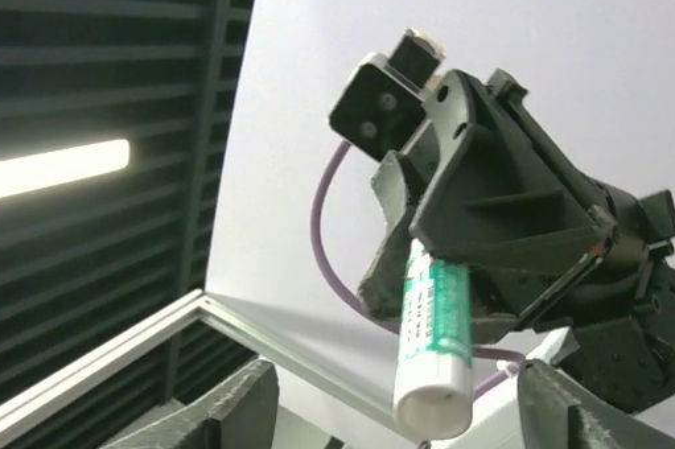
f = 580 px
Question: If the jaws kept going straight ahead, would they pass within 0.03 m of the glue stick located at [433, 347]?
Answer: yep

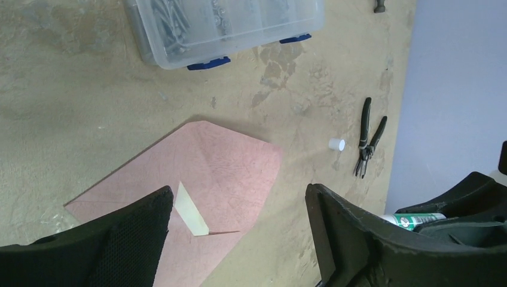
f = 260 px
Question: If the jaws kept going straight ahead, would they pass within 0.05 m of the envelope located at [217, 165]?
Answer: nope

